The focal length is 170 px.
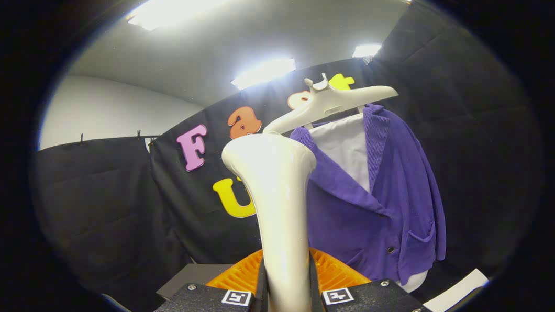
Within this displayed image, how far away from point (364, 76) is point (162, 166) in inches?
67.34

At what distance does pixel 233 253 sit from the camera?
3.150 ft

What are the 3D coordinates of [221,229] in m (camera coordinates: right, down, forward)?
(-0.379, 0.538, 0.989)

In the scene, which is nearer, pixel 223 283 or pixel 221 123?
pixel 223 283

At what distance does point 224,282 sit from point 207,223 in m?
1.111

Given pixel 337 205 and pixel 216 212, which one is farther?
pixel 216 212

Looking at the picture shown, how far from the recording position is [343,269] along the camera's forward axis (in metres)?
0.078

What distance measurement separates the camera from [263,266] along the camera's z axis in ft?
0.308

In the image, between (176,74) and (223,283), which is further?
(176,74)

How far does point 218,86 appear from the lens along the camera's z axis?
2533 mm

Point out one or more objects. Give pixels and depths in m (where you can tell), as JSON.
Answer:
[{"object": "cream hanger", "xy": [333, 101]}, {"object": "white strip", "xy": [456, 290]}, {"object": "white shirt", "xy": [346, 146], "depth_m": 0.358}, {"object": "steamer", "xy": [280, 230], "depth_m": 0.103}]

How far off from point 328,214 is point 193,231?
1.047m

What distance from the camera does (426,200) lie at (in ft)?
0.894

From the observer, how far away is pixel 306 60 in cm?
260.3

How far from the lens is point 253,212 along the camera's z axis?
980 millimetres

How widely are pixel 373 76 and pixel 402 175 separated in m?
1.170

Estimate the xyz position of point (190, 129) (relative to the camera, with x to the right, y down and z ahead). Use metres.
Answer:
(-0.609, -0.231, 1.093)

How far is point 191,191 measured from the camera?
1032mm
